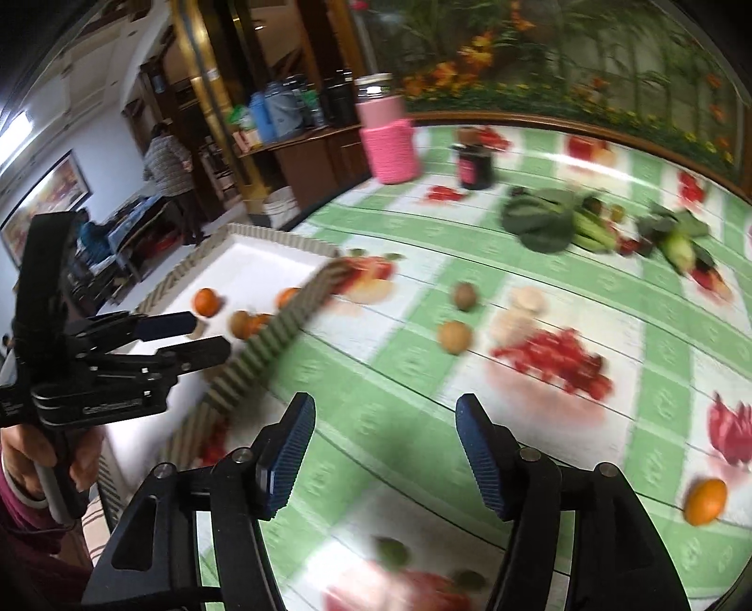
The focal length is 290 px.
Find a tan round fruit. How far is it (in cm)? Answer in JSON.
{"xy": [455, 336], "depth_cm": 19.1}
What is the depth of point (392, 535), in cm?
12.8
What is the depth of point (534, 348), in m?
0.19
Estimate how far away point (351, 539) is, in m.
0.13
